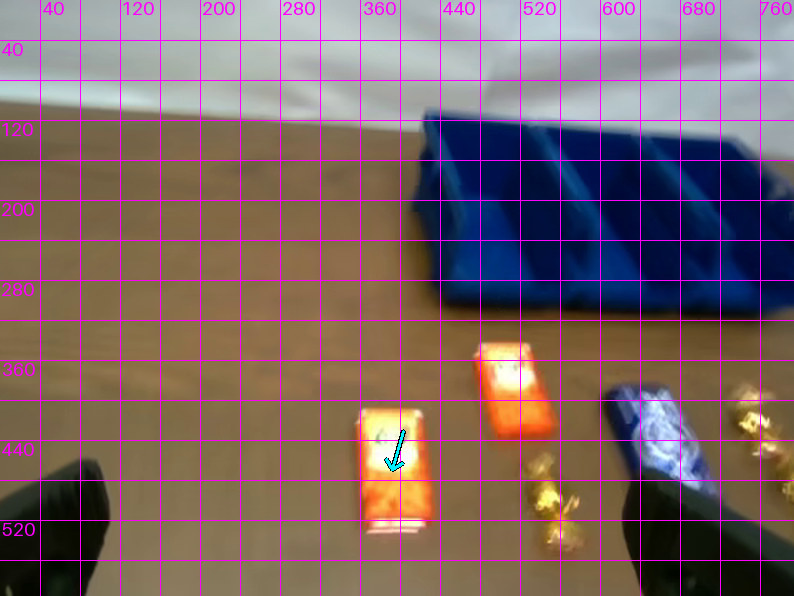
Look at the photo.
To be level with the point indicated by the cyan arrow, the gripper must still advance 16 centimeters.
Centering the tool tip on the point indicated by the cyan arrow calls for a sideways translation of 1 centimeter right.
